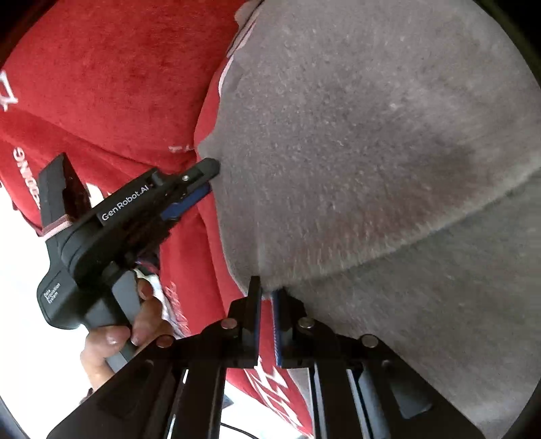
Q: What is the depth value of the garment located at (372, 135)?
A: approx. 3.0 in
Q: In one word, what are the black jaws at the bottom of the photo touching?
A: Fabric
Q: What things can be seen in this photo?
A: Grey fabric, red fabric with white markings, a black handheld device with a camera on it, a person's fingers, and the black gripper jaws are in view.
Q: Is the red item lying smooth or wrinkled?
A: The red item is wrinkled, with folds running through it.
